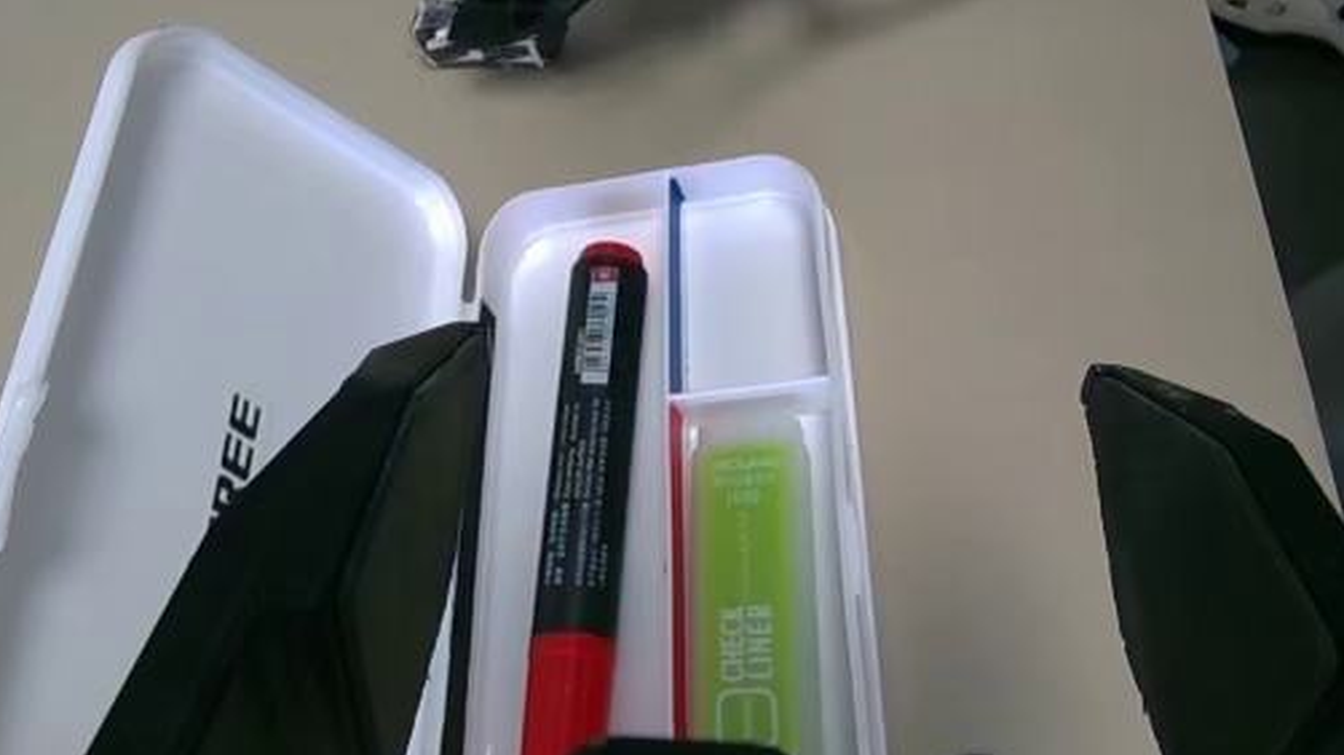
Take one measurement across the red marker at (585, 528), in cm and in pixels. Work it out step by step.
Real size ≈ 1.6 cm
Edges: (545, 524), (625, 533)
Apparent size = √((625 − 545)² + (533 − 524)²) = 81 px
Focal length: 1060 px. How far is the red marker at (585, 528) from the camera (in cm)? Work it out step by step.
Distance = focal length × real size ÷ apparent size = 1060 × 1.6 ÷ 81 = 20.9 cm
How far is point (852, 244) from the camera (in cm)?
25.3
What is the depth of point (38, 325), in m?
0.172
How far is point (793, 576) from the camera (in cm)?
20.6
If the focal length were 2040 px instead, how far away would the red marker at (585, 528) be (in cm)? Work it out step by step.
Distance = focal length × real size ÷ apparent size = 2040 × 1.6 ÷ 81 = 40.3 cm
